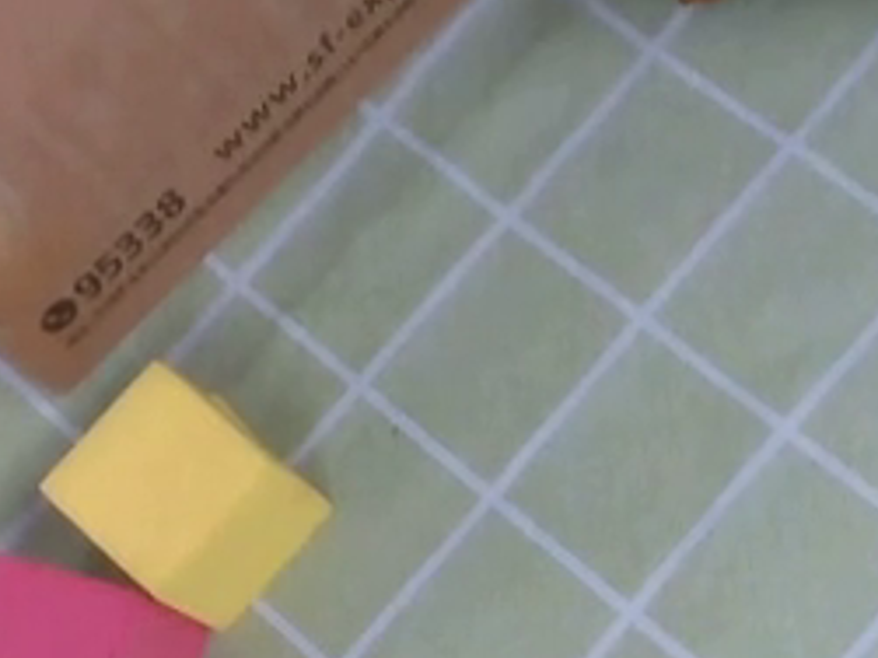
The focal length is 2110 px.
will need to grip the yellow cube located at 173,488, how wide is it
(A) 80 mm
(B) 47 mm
B
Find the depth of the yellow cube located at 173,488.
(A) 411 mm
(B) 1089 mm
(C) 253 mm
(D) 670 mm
A
